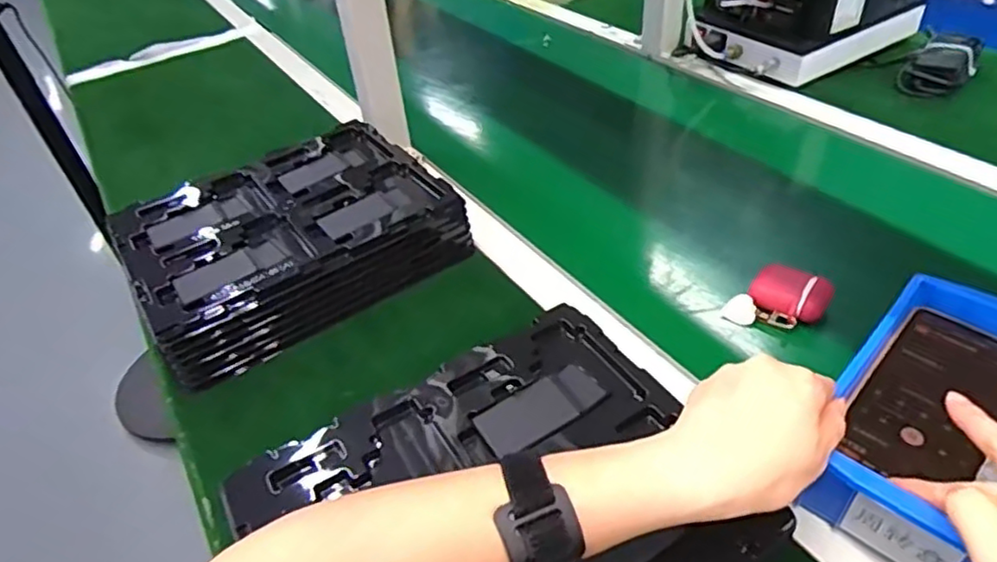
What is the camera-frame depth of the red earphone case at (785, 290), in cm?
52.5
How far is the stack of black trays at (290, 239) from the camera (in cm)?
60.5
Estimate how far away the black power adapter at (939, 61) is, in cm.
80.8
